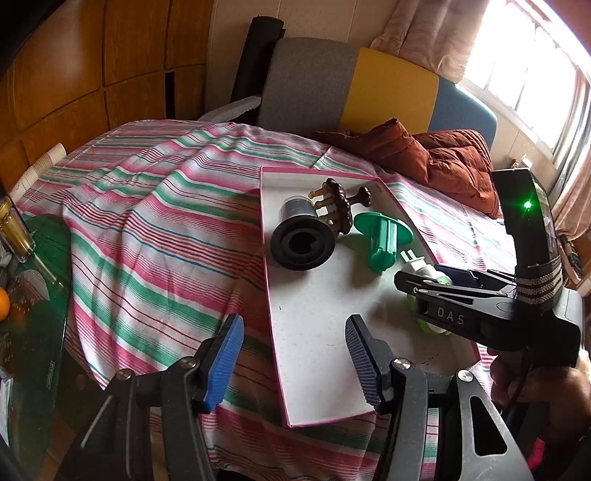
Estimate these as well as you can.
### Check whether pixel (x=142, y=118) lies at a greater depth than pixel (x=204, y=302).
yes

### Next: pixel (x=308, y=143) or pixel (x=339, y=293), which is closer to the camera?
pixel (x=339, y=293)

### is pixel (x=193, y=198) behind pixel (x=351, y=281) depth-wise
yes

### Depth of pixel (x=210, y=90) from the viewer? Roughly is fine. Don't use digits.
one hundred fifteen centimetres

